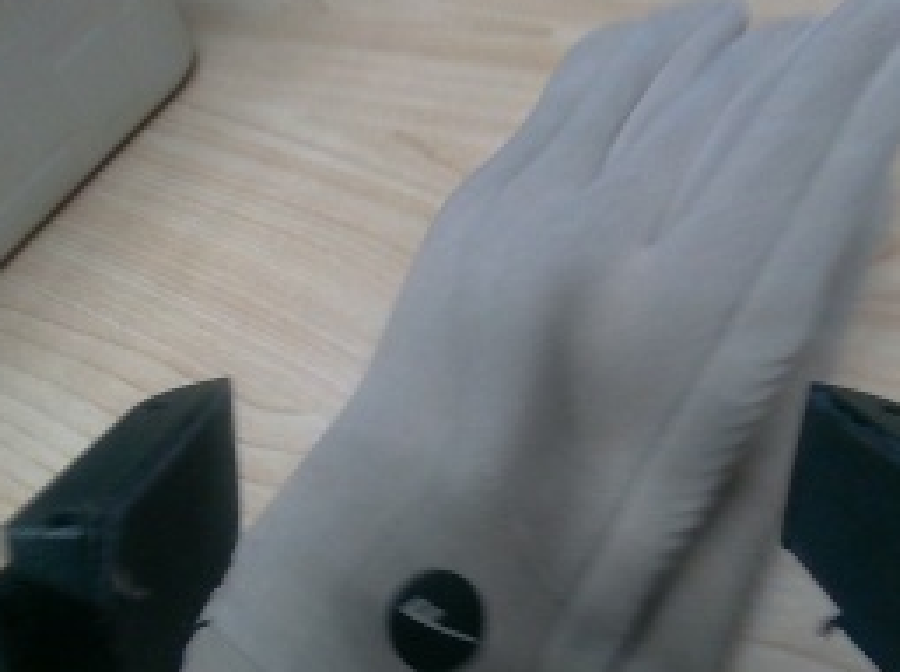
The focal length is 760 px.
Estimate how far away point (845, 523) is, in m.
0.09
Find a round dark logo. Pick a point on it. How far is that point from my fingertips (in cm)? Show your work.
Where the fingertips would meet: at (496, 439), depth ≈ 11.2 cm
Round dark logo: at (435, 621), depth ≈ 12.8 cm
Forward = object depth - fingertip depth = 12.8 - 11.2 = 1.6 cm
Right of the fingertips ≈ -0.9 cm
Down from the fingertips ≈ 3.1 cm
Distance = √(forward² + right² + down²) = √(1.6² + (-0.9)² + 3.1²) = 3.6 cm
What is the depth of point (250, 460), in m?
0.18
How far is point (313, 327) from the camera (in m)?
0.20
